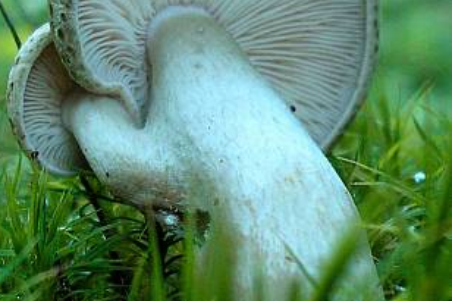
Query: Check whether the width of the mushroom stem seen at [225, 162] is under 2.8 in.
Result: yes
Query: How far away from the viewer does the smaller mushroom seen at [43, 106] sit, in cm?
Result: 29.4 cm
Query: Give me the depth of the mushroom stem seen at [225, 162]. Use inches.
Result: 10.2 in
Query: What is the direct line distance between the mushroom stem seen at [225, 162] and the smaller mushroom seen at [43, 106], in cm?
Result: 5.2 cm
